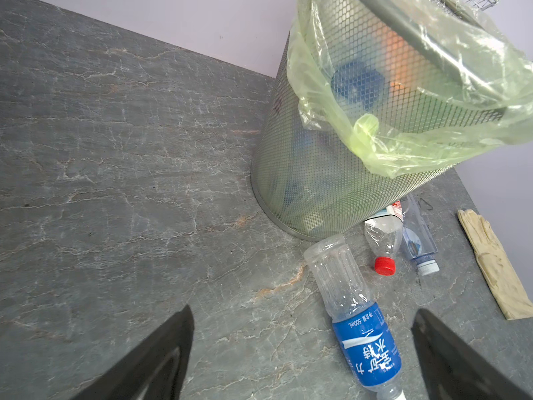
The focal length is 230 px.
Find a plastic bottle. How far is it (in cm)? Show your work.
Location: (360, 328)
Endpoints: (335, 332), (381, 312)
Span in the image = √((381 - 335)² + (332 - 312)²) = 50 px
Actual span ≈ 6.4 cm
Distance from the camera = focal length · actual span / span in the image = 230 · 6.4 / 50 = 29.4 cm
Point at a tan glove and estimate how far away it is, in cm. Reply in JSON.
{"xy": [507, 289], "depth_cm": 51.8}
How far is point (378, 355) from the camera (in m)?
0.263
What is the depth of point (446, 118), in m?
0.144
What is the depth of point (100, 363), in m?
0.212
